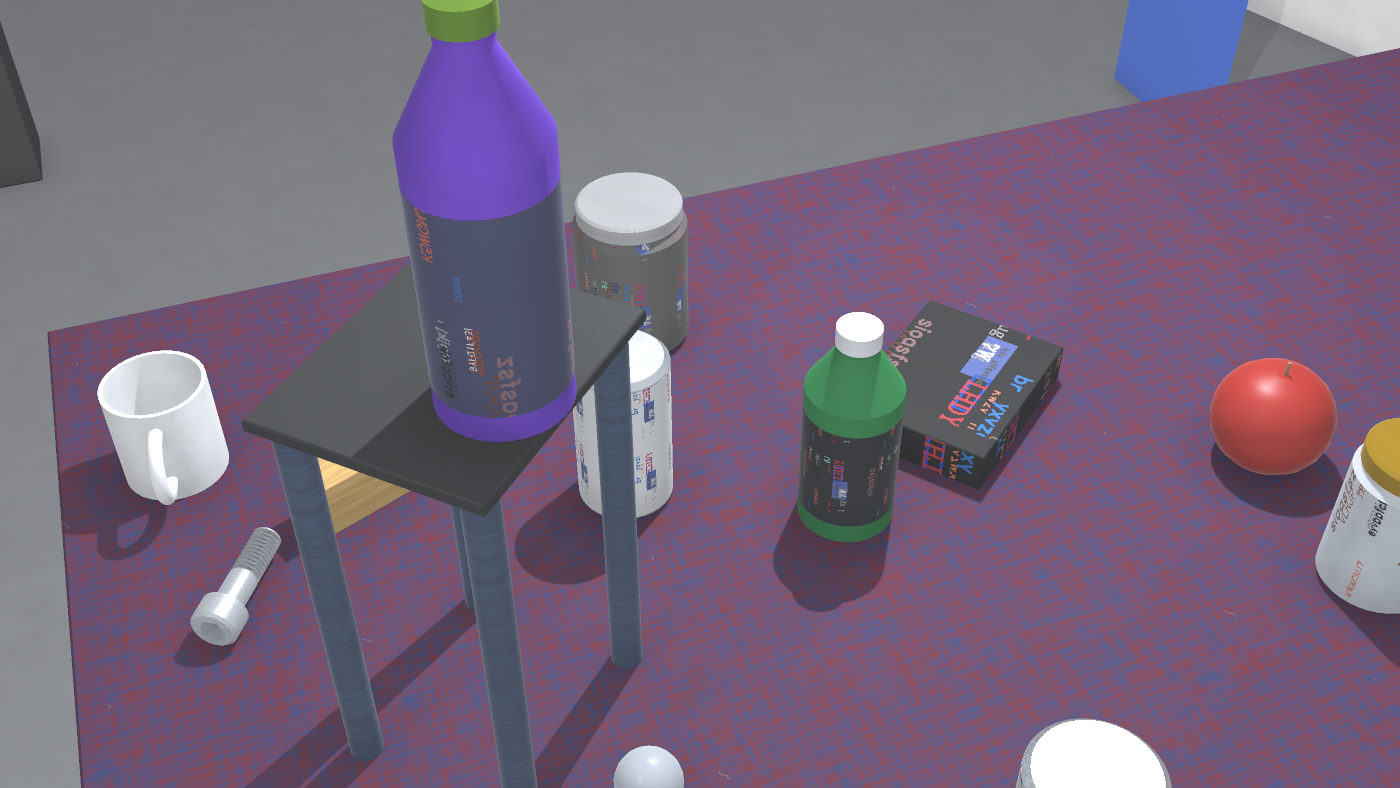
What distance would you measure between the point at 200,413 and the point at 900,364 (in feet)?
1.638

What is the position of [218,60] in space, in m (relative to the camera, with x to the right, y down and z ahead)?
(-0.967, -0.669, 3.028)

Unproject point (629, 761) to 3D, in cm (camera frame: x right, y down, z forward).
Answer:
(-4.0, 20.6, 84.6)

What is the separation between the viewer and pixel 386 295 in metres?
0.790

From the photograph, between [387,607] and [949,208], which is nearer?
[387,607]

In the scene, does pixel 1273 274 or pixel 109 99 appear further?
pixel 109 99

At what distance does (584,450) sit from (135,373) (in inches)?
12.89

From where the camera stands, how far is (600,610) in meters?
0.979

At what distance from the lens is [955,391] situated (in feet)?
3.590

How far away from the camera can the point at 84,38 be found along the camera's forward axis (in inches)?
122.06

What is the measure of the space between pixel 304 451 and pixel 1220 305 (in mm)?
802

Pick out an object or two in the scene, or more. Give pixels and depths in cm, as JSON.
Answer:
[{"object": "jar", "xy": [635, 249], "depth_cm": 109.8}, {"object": "box", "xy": [967, 390], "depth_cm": 109.5}]

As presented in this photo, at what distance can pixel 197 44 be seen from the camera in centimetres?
307.9

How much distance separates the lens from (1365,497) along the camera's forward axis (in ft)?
3.048

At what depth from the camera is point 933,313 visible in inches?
45.84

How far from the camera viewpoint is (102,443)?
1102 mm

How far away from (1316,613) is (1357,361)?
0.912 feet

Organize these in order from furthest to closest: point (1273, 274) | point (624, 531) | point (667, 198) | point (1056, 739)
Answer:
point (1273, 274) > point (667, 198) > point (624, 531) > point (1056, 739)
